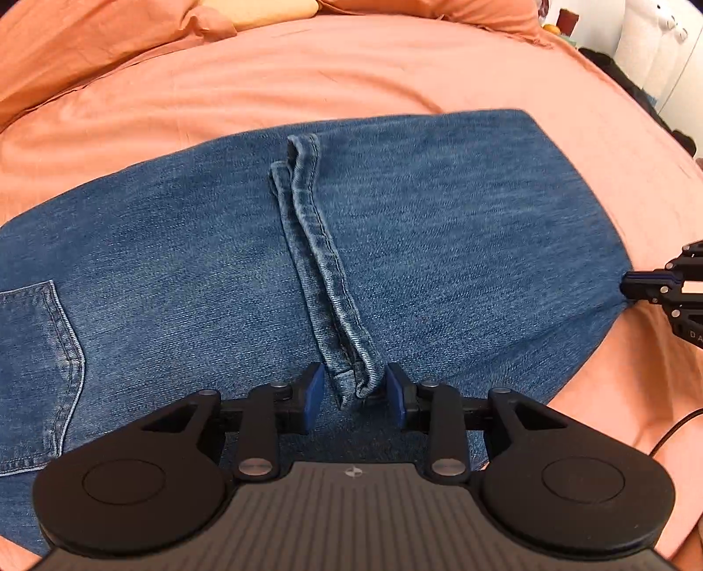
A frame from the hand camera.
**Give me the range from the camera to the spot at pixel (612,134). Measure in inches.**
Somewhere near 14.9 inches.

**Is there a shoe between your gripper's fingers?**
No, there is no shoe between my gripper's fingers.

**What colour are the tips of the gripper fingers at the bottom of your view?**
Blue

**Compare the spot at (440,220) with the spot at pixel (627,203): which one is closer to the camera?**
The spot at (440,220).

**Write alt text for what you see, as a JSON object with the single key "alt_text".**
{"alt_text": "A robot gripper reaches toward a folded edge of a denim garment spread on orange fabric, with part of another gripper at the right."}

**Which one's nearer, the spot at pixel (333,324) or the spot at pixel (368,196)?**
The spot at pixel (333,324), by the look of it.

